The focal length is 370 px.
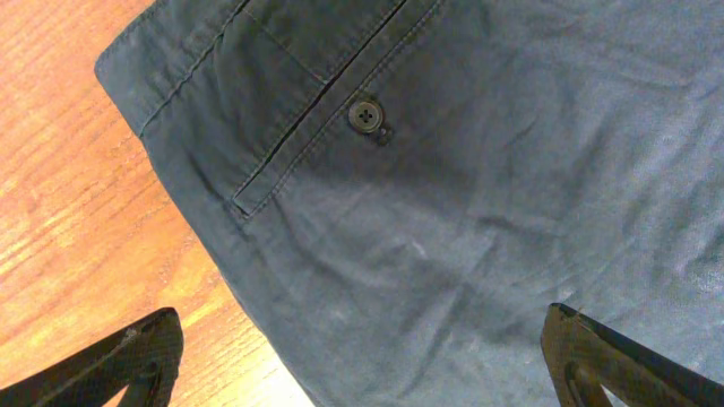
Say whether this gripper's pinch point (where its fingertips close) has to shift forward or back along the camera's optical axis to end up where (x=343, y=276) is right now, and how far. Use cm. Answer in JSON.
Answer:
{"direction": "forward", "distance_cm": 7.5}

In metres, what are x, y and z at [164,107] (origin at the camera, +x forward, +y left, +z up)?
(0.173, 0.092, 0.045)

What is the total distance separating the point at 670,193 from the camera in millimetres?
148

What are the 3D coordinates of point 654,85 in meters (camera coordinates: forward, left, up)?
(0.149, -0.121, 0.048)

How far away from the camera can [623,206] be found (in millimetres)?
152

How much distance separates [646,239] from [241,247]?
17.8 centimetres

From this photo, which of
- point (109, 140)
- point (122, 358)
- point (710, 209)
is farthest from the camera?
point (109, 140)

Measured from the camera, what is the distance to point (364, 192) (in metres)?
0.167

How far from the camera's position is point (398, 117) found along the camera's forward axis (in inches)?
6.45

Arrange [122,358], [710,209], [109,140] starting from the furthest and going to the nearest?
1. [109,140]
2. [710,209]
3. [122,358]

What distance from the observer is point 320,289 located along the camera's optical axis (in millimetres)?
172

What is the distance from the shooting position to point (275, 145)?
169 millimetres

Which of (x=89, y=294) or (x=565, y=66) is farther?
(x=89, y=294)

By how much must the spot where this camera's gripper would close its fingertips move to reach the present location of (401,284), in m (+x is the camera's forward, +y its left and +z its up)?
(0.072, -0.019, -0.003)

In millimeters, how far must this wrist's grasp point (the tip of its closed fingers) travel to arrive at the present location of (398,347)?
82

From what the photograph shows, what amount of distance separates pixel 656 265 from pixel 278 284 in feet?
0.538

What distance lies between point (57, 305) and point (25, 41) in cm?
14.1

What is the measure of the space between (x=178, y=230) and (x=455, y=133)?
14.6 centimetres

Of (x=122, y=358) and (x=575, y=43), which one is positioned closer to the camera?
(x=122, y=358)

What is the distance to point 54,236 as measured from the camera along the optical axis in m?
0.193

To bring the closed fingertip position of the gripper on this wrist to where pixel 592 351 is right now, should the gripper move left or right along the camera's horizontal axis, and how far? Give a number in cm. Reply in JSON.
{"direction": "right", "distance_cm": 4.6}

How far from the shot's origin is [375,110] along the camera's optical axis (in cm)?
16.5

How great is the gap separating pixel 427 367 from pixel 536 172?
0.327ft

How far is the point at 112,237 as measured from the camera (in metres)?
0.192

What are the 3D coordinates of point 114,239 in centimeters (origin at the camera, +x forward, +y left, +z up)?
(19.2, 12.8, -2.0)

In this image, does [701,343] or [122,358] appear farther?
[701,343]

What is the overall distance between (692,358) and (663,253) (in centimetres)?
4.7
